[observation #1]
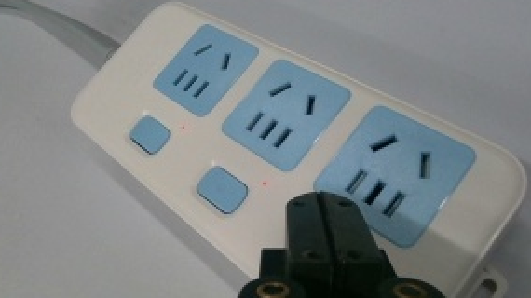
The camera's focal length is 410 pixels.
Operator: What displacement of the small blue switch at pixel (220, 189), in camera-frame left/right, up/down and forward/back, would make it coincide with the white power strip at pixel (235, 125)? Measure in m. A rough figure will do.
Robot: 0.00m right, 0.02m up, 0.01m forward.
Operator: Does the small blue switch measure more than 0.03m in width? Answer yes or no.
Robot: No.
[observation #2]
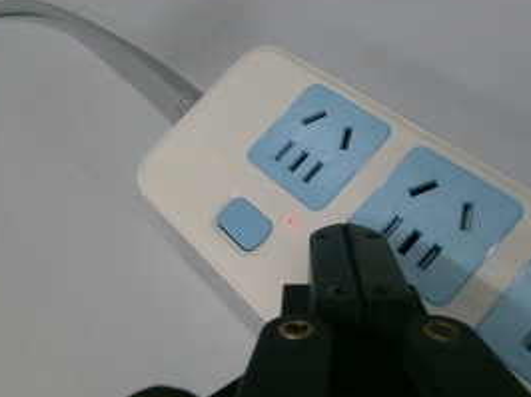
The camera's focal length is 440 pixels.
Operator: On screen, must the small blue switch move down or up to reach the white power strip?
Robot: Up.
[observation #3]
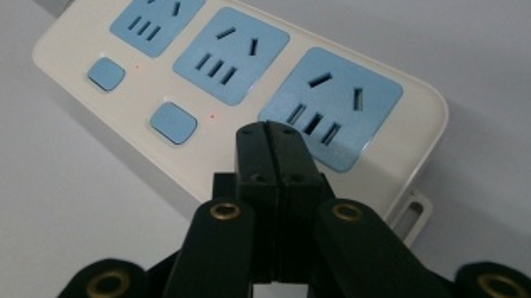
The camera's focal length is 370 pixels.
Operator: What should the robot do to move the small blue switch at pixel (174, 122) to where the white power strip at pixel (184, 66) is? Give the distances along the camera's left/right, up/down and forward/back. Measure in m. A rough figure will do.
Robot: 0.00m right, 0.02m up, 0.01m forward.
